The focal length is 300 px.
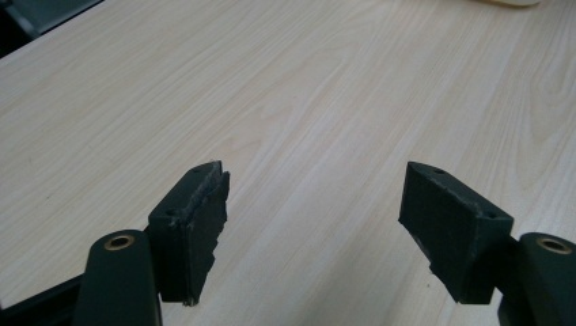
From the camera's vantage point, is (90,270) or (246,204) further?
(246,204)

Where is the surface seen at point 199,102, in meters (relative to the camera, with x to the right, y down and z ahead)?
(-0.080, -0.054, 0.264)

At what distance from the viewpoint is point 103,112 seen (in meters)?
0.27

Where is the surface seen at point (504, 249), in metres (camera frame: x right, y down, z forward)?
(0.051, 0.020, 0.069)

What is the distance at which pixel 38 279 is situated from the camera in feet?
0.61

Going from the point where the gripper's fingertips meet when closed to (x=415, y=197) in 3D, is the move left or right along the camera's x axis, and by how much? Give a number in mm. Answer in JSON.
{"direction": "right", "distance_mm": 31}

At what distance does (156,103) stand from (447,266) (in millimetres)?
265

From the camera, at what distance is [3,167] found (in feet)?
0.81

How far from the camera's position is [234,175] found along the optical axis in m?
0.21

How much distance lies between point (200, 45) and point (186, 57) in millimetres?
23

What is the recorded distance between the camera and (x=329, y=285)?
163 millimetres

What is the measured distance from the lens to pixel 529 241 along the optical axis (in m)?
0.07

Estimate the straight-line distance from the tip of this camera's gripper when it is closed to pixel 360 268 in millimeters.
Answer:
81

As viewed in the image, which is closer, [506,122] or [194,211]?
[194,211]

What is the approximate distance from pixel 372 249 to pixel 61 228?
0.697ft

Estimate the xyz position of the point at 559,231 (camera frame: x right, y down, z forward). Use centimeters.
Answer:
(15.1, 3.8, 16.4)

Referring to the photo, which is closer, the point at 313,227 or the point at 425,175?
the point at 425,175

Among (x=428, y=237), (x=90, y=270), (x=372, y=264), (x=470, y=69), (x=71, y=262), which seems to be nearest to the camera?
(x=90, y=270)

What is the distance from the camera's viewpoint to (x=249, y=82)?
27.2 cm

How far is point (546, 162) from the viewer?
0.19 meters

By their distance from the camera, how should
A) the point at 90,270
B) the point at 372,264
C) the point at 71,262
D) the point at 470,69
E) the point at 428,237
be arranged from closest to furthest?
1. the point at 90,270
2. the point at 428,237
3. the point at 372,264
4. the point at 71,262
5. the point at 470,69

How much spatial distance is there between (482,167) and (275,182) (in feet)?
0.45

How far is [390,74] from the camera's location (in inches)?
10.01

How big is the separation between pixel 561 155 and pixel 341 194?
0.475ft

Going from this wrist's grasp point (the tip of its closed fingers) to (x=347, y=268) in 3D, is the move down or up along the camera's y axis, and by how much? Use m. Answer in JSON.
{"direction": "down", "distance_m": 0.052}

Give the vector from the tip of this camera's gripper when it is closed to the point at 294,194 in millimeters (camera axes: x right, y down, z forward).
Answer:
(-6, 14, 85)

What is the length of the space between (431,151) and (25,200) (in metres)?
0.30
